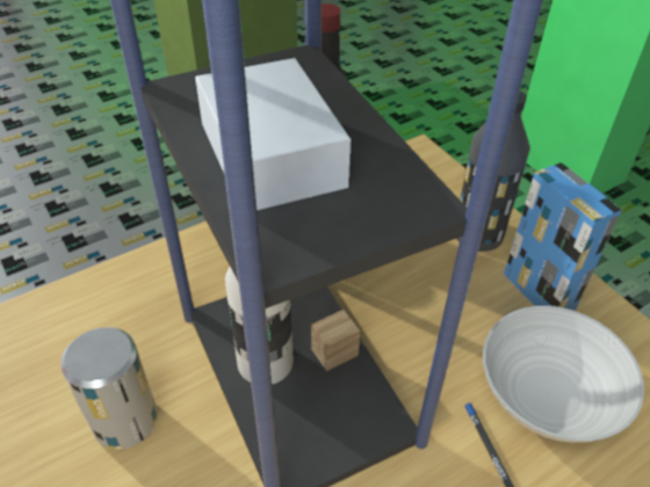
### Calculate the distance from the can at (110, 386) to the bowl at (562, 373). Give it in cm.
47.4

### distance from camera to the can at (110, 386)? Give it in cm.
58.1

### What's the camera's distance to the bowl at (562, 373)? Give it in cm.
72.2

